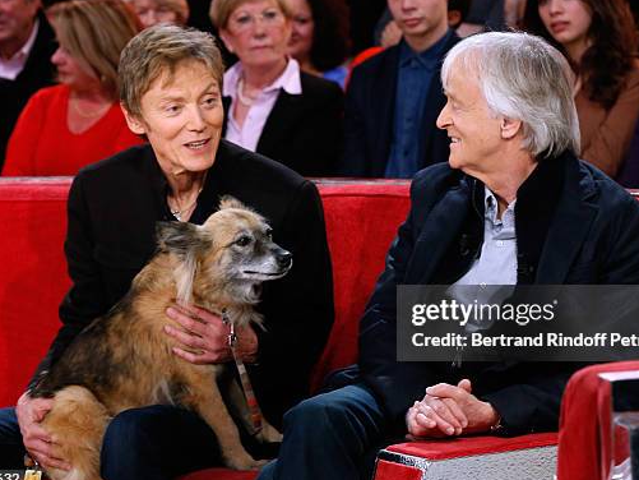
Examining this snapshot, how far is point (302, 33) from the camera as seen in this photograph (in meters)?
10.6

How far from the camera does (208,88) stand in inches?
241

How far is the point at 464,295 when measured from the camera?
567 cm

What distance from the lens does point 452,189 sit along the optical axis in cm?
582

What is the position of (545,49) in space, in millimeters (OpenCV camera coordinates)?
(521, -440, 5555)

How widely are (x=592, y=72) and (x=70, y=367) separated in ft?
9.88

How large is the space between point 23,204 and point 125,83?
91cm

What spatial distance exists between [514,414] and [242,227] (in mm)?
980

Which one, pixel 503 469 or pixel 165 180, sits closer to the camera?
pixel 503 469

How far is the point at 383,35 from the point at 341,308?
4.42 m

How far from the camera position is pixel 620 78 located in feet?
27.6

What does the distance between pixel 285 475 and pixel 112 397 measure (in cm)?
92

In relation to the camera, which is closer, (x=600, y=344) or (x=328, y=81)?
(x=600, y=344)

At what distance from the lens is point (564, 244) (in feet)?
17.5

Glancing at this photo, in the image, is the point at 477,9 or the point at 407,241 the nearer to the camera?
the point at 407,241

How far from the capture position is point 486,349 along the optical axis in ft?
18.2

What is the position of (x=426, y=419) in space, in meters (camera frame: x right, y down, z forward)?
(0.23, 0.39, 5.20)

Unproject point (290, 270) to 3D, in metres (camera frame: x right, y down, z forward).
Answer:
(-0.07, 0.08, 6.10)

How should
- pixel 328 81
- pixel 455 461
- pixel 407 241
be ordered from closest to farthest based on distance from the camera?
pixel 455 461
pixel 407 241
pixel 328 81

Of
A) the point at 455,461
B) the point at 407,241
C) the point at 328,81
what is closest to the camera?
the point at 455,461

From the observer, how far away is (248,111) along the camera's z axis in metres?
9.54

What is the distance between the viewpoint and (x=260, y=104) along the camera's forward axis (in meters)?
9.52

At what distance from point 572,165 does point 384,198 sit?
128cm
